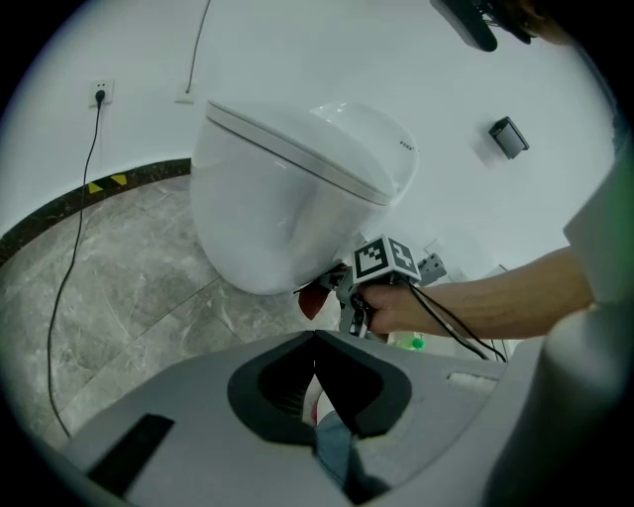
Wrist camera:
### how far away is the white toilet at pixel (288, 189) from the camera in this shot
~14.0 cm

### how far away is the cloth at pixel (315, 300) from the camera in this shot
~33.2 cm

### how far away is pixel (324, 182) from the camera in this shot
~14.0 cm

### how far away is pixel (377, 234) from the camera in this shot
~84.4 cm

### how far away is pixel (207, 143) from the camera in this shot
~12.3 cm

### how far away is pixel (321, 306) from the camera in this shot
~33.0 cm

